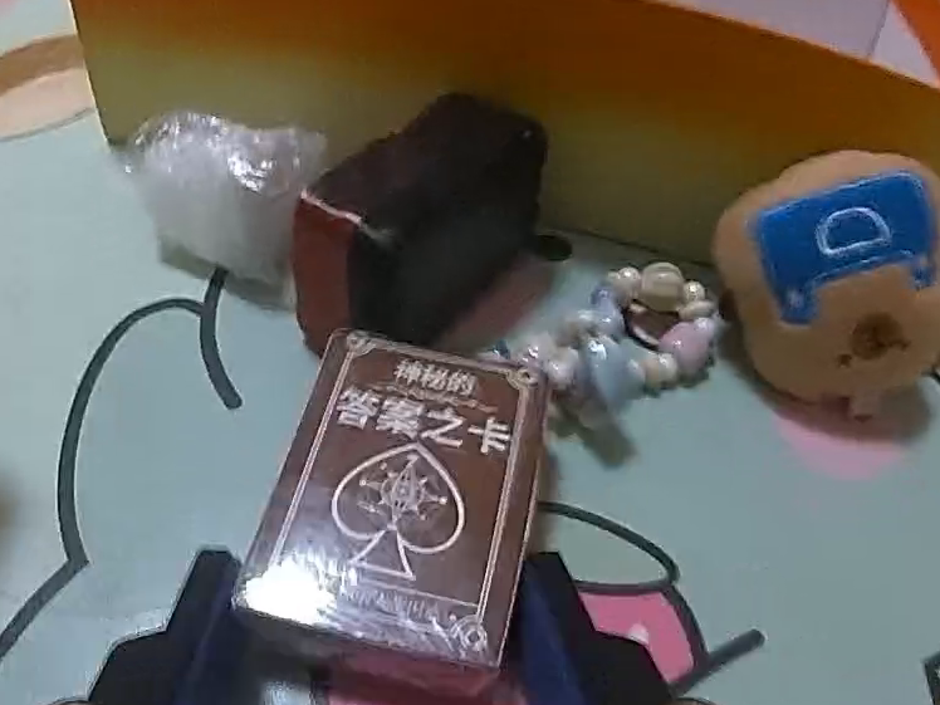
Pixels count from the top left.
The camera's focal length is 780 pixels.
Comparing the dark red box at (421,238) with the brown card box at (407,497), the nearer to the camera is the brown card box.
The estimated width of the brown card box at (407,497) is 4 cm.
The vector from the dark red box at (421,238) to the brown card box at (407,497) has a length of 5 cm.
